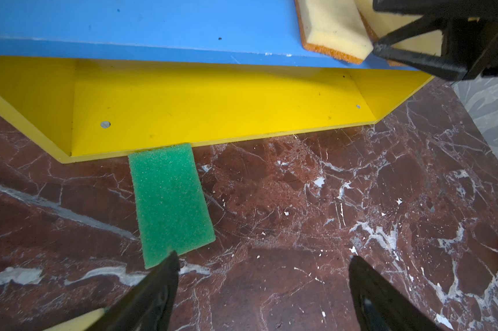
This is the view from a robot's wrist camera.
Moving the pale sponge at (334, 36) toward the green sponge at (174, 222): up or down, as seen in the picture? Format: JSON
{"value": "down"}
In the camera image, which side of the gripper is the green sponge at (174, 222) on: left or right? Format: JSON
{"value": "left"}
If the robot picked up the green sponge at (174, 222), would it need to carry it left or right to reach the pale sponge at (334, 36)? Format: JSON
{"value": "right"}
